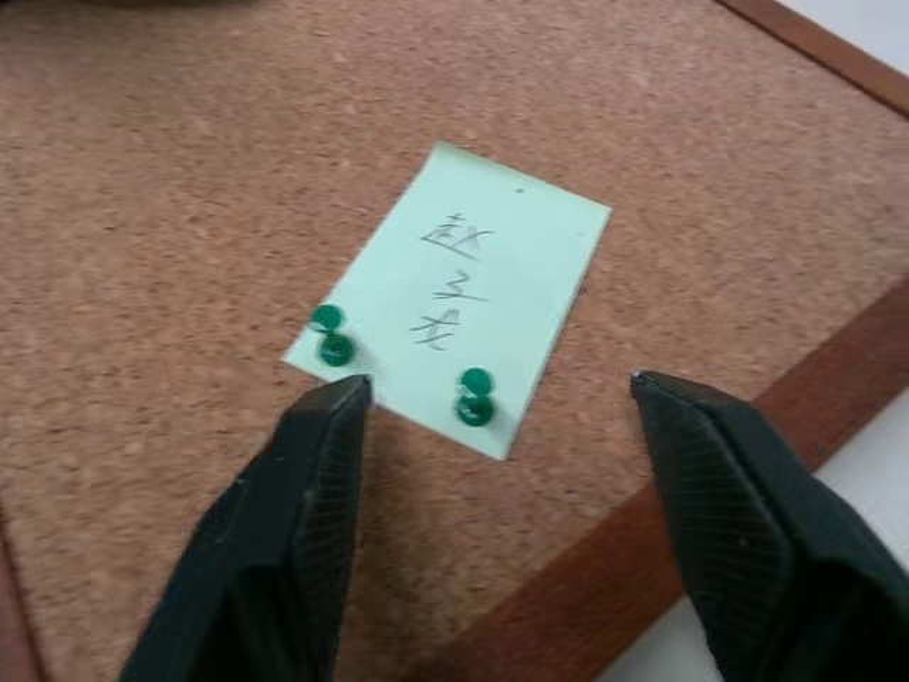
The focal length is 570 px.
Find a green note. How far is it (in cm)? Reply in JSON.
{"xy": [463, 291], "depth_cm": 13.1}
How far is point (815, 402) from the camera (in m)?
0.123
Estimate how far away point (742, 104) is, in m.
0.179
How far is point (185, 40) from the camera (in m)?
0.175
